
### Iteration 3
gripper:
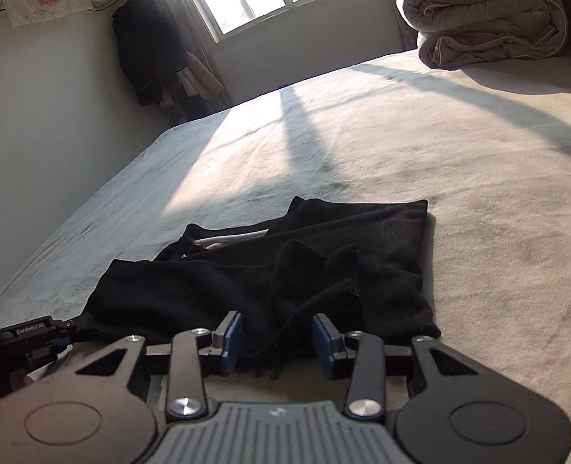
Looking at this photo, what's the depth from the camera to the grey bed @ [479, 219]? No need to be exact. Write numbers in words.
Twenty-one centimetres.

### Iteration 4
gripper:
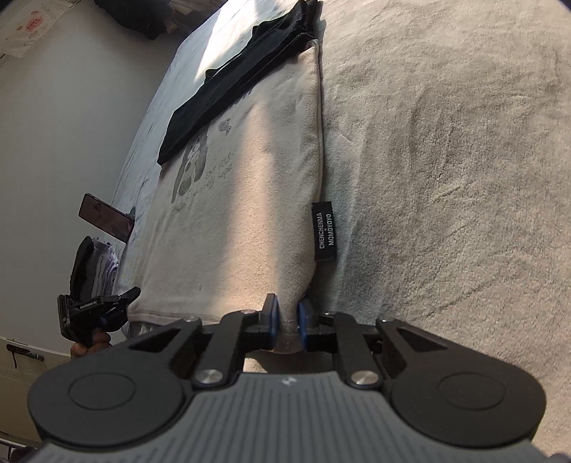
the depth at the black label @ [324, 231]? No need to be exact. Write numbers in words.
Fifteen centimetres.
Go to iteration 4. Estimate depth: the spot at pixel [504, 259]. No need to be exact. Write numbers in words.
Eight centimetres.
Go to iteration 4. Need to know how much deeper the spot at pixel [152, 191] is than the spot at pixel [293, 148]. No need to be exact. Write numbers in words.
Thirty-two centimetres.
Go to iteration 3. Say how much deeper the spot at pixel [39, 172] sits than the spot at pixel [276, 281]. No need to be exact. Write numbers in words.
One hundred twenty-three centimetres.
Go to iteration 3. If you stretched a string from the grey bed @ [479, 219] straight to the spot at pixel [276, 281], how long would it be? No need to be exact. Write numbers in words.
Seventeen centimetres.
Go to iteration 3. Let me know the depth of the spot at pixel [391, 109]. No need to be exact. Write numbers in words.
Fifty centimetres.
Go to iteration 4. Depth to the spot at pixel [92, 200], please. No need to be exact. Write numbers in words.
Fifty-three centimetres.
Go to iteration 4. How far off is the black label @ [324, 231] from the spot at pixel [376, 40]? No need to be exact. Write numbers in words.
Seventeen centimetres.
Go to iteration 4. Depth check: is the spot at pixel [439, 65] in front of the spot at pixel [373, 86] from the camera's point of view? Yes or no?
Yes.
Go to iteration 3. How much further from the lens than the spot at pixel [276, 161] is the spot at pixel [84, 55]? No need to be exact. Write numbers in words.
One hundred eighteen centimetres.
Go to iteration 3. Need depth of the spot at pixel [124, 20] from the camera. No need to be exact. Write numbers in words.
One hundred eighty-two centimetres.
